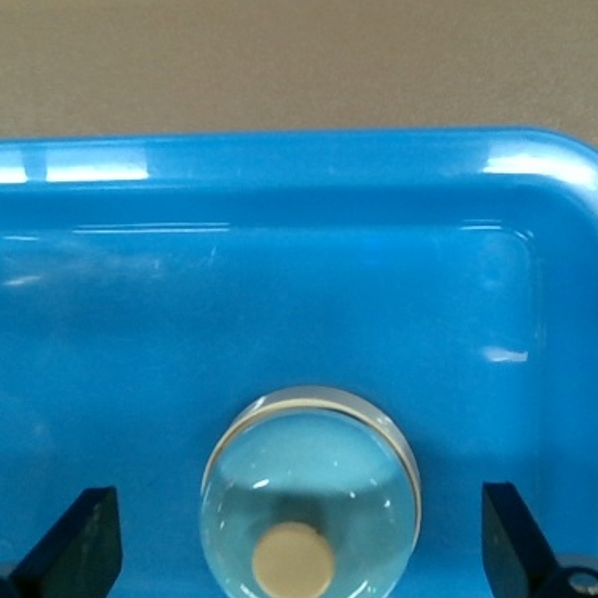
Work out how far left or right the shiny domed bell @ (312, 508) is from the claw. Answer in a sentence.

Compared with the fingertips, the shiny domed bell @ (312, 508) sits off to the side by 0.4 centimetres to the right.

